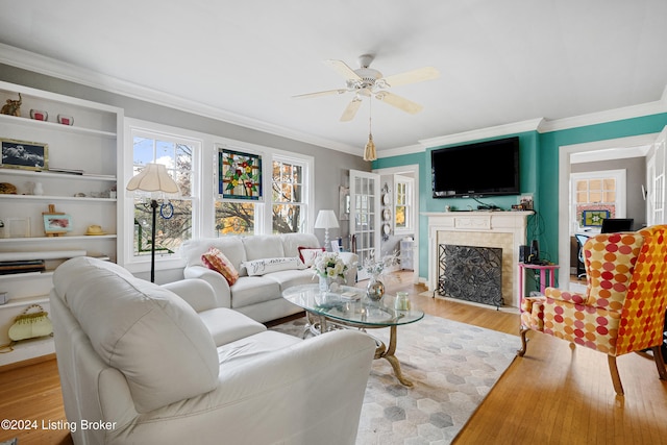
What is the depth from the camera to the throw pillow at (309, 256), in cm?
413.7
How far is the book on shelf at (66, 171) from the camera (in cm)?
269.5
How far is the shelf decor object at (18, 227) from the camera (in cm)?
257.4
